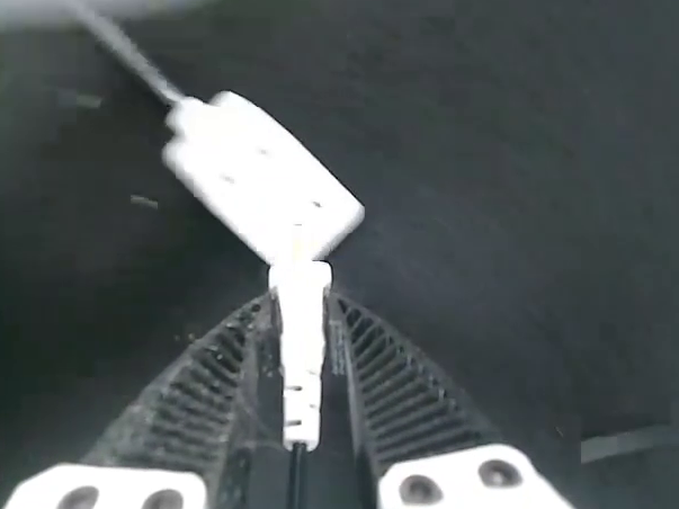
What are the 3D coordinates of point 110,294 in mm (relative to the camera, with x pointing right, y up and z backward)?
(-70, -12, -157)

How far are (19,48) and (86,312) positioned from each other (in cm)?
8.3

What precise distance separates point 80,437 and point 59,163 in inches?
3.27

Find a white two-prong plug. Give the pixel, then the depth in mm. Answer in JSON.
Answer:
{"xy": [300, 354], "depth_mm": 123}

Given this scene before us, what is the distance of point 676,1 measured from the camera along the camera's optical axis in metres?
0.18

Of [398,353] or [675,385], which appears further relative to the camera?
[675,385]

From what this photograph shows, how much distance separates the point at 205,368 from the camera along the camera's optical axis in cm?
10.0

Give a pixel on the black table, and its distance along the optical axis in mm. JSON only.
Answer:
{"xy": [527, 150], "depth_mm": 172}

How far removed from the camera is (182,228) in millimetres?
159

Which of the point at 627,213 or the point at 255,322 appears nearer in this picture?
the point at 255,322

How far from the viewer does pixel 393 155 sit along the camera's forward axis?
6.57 inches

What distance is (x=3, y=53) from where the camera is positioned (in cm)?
15.4

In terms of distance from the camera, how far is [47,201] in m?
0.15

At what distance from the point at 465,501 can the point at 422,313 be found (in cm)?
9.7

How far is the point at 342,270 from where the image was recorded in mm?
165

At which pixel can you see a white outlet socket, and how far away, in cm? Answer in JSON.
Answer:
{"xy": [262, 188], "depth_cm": 14.9}

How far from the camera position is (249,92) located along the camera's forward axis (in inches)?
6.38

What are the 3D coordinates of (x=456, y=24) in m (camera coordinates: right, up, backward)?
(0.039, 0.077, -0.169)

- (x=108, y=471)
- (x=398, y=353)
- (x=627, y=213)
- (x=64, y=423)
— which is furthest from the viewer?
(x=627, y=213)

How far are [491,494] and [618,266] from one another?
0.13m
